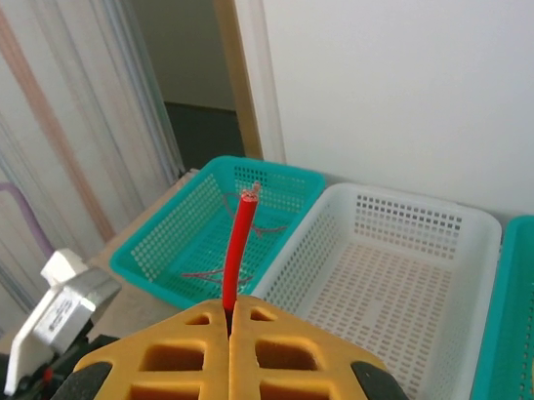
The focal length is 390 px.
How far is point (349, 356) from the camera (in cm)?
6.5
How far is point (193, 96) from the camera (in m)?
3.13
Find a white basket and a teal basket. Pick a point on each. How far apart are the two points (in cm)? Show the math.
White basket: at (390, 269), depth ~ 63.6 cm
Teal basket: at (184, 237), depth ~ 77.7 cm
Offset across the image ~ 35.9 cm
Depth offset = 77.7 - 63.6 = 14.1 cm
Total distance = sqrt(offset across the image**2 + depth offset**2) = sqrt(35.9**2 + 14.1**2) = 38.6 cm
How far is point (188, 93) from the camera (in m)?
3.15
